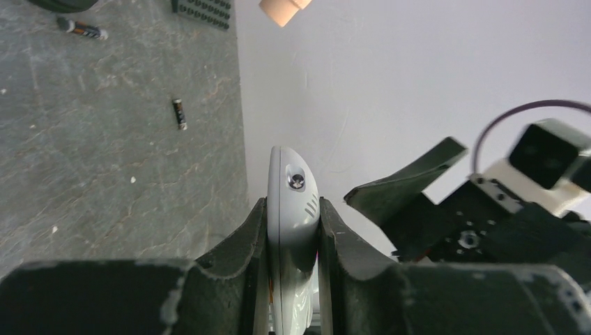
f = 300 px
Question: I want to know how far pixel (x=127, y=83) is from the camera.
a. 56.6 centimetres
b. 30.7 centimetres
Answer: b

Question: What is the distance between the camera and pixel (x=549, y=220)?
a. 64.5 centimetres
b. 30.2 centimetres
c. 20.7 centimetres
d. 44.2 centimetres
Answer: c

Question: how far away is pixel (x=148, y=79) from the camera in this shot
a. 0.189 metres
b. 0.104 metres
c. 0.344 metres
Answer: c

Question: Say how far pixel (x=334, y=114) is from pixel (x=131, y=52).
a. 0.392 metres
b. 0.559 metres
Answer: b

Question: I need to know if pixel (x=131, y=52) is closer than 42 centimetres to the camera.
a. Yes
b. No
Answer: a

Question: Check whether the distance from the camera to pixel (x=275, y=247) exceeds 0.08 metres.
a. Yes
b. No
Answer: a

